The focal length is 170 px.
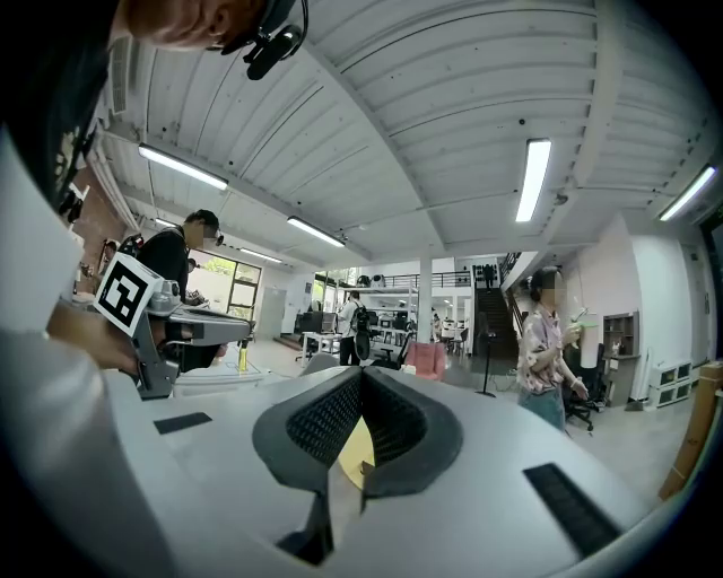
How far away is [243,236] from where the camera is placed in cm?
372.6

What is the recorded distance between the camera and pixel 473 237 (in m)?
2.977

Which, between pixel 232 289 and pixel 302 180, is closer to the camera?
pixel 302 180

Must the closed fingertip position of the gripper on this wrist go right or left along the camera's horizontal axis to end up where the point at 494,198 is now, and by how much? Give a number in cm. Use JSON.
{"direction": "right", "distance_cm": 179.5}

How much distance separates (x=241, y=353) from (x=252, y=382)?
0.195 m

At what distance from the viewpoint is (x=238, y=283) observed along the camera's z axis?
4922 mm

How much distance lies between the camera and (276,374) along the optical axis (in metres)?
2.754

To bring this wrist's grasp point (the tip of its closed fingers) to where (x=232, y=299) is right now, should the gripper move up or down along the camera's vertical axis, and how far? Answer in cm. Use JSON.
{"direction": "down", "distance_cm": 45.5}

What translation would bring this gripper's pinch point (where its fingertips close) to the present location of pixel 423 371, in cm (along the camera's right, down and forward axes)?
(98.5, 137.9, 242.2)

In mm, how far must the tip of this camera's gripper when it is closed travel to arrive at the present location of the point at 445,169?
2256

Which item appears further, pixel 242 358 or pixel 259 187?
pixel 259 187

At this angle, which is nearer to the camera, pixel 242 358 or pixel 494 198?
pixel 242 358

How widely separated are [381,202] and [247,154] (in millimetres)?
1924

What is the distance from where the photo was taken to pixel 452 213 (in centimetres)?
241.9

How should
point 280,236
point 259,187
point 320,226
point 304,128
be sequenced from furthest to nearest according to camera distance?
1. point 280,236
2. point 320,226
3. point 259,187
4. point 304,128

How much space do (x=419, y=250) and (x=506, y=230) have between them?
1.827 meters

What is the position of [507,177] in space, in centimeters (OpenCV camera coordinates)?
(170.5, -125.4, 146.2)

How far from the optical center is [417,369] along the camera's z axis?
8.535 feet

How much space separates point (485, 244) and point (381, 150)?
2784 millimetres

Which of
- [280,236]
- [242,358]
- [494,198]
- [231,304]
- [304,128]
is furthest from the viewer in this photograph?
[231,304]

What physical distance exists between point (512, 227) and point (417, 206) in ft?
6.239

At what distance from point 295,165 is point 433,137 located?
159.4 cm

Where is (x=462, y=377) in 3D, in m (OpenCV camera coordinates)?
(1.942, 1.827, 2.826)

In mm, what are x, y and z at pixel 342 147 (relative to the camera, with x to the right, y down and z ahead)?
(-212, -1447, 1523)

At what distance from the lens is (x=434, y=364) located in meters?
2.563

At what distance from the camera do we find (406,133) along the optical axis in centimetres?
129.2

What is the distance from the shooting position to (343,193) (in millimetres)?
2307
